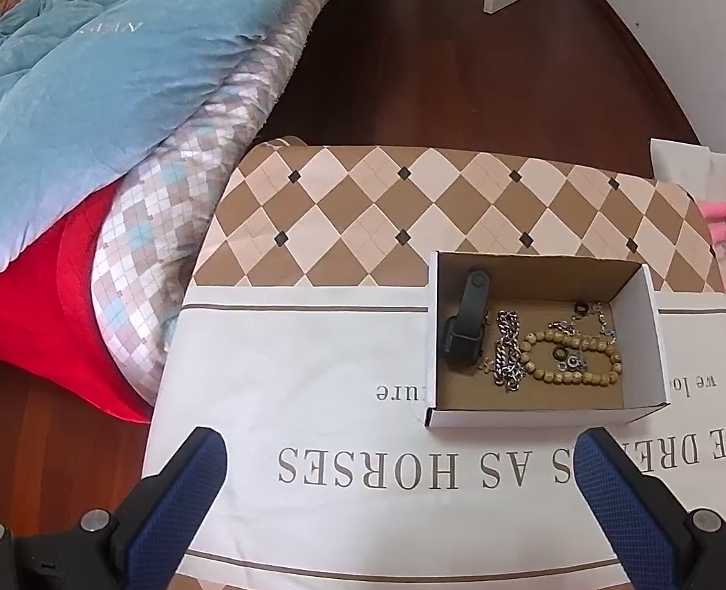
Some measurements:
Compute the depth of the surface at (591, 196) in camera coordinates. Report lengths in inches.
About 16.2 inches.

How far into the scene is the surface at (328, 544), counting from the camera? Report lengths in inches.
About 11.4 inches.

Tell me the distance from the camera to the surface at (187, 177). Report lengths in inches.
About 18.4 inches.

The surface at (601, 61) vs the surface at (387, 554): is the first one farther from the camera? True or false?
True.

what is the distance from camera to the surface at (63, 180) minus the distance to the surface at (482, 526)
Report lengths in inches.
About 3.0 inches.

